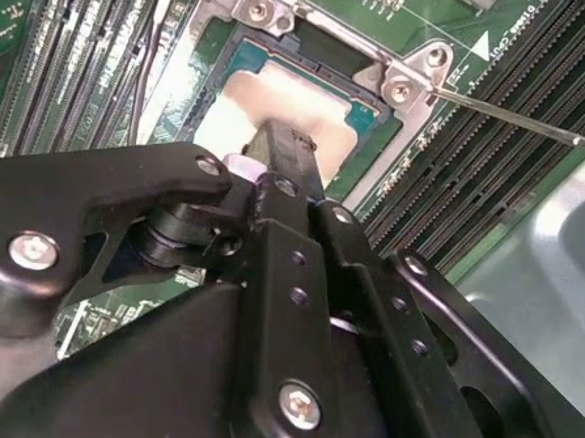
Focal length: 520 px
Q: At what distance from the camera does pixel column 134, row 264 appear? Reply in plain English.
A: Its depth is about 104 millimeters.
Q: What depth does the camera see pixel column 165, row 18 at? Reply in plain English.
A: About 138 millimeters from the camera.
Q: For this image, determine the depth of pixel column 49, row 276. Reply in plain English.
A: The depth is 65 millimeters.
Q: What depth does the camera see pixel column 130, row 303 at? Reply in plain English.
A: Maybe 202 millimeters.
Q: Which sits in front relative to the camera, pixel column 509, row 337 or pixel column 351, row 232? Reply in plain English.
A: Going with pixel column 351, row 232.
